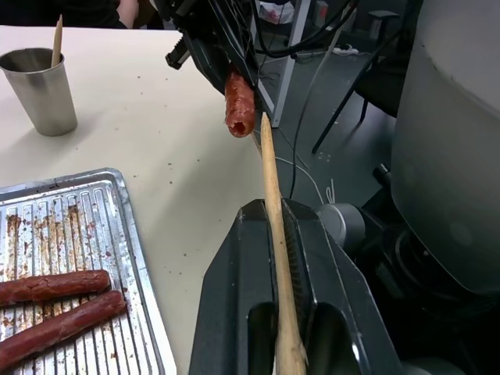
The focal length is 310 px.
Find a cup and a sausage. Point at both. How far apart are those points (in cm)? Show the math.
Cup: pixel (41, 86), depth ≈ 35.1 cm
Sausage: pixel (44, 335), depth ≈ 20.5 cm
Offset across the image ≈ 24.1 cm
Depth offset = 35.1 − 20.5 = 14.6 cm
Total distance = √(offset across the image² + depth offset²) = √(24.1² + 14.6²) = 28.2 cm
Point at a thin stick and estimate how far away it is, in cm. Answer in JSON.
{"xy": [291, 353], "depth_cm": 6.0}
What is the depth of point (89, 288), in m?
0.241
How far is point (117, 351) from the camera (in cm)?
22.9
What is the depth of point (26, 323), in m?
0.226
